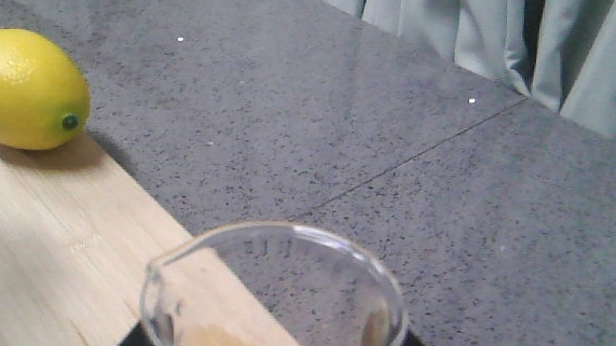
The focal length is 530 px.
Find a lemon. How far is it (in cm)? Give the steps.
Pixel: (17, 86)
Edges: (19, 29), (19, 148)
Apparent span = 148 − 29 = 119 px
Actual span ≈ 6.5 cm
Distance = focal length × actual span ÷ apparent span = 530 × 6.5 ÷ 119 = 28.9 cm
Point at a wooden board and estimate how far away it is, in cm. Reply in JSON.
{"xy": [41, 239], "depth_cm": 26.5}
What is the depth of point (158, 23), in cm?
52.2
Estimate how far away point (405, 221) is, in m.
0.33
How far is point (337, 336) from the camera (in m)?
0.12
